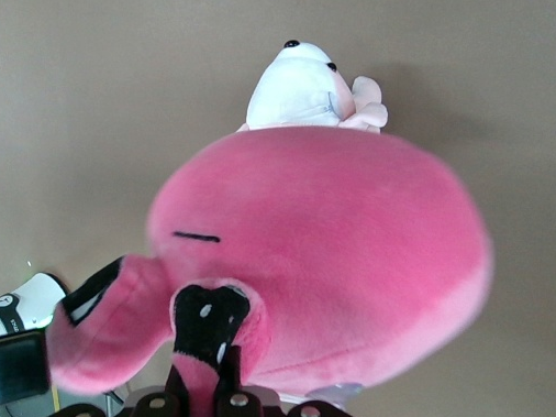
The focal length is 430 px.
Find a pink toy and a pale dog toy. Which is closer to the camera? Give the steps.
Pink toy: at (325, 251), depth ≈ 19.2 cm
Pale dog toy: at (301, 89), depth ≈ 37.3 cm
Depths: 19.2 < 37.3
Closer to the camera: pink toy
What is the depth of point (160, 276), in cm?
20.3
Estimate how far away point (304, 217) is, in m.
0.199
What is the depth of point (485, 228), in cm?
47.6
